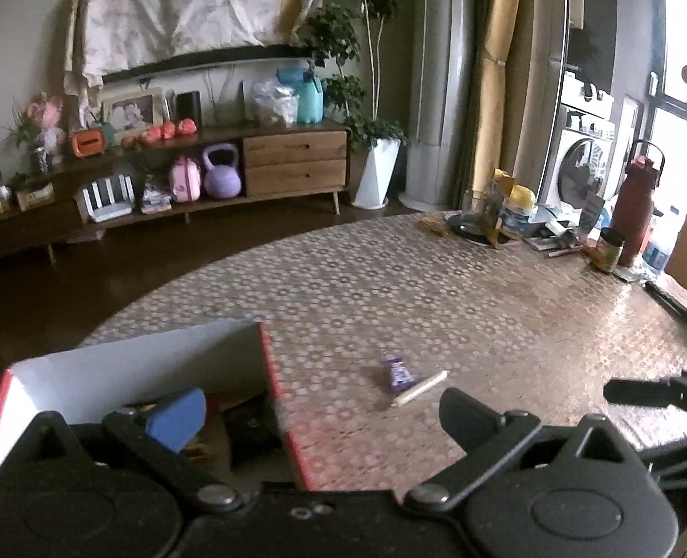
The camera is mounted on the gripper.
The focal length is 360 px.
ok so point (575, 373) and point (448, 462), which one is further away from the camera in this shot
Point (575, 373).
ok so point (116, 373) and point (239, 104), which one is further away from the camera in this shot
Point (239, 104).
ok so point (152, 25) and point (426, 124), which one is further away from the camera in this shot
Point (426, 124).
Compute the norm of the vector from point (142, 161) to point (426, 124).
146 centimetres.
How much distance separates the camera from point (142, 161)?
155 centimetres.
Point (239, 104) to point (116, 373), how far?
178 centimetres.
